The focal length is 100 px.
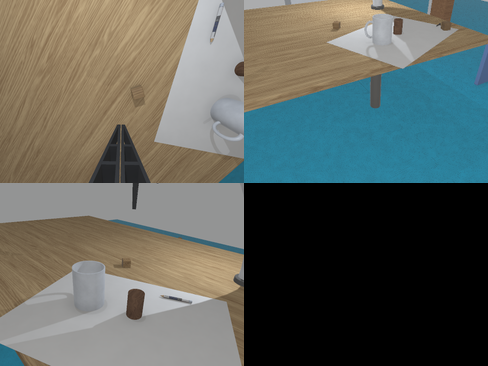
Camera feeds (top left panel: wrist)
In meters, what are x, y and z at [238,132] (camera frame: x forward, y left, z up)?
(0.267, -0.300, -0.104)

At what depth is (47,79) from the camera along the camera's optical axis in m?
0.331

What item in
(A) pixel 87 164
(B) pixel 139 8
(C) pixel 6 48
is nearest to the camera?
(B) pixel 139 8

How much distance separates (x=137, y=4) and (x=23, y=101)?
1.528 ft

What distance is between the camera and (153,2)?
0.280 metres

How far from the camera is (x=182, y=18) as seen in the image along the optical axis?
28.8 centimetres

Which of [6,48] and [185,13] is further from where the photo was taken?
[6,48]

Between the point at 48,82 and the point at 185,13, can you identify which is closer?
the point at 185,13

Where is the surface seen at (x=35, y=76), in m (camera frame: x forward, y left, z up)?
(0.330, 0.276, 0.047)

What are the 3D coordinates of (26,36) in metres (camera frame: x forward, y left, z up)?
(0.304, 0.281, 0.161)

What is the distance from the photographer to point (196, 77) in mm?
322

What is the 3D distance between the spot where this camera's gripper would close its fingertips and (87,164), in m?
0.404

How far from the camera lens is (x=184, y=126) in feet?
1.180

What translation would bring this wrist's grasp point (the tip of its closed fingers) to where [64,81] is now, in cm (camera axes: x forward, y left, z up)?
(22.3, 18.4, 7.3)

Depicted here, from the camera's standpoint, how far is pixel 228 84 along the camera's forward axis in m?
0.325

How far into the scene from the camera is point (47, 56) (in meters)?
0.315

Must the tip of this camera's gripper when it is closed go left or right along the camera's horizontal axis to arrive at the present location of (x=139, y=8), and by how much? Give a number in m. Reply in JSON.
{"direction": "right", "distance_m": 0.051}

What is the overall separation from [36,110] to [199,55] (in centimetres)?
55.4

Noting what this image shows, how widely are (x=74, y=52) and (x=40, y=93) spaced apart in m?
0.179

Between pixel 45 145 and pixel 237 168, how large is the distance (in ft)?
7.410

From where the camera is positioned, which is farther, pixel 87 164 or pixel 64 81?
pixel 87 164

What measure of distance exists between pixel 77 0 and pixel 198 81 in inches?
16.56

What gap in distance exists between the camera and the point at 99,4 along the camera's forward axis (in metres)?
0.283

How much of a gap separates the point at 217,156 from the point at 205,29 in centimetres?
44.1

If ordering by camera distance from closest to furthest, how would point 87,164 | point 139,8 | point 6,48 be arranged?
point 139,8 → point 6,48 → point 87,164

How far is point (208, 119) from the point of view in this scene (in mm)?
353

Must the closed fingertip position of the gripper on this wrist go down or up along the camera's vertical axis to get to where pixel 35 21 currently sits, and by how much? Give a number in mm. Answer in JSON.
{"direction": "up", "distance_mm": 240}
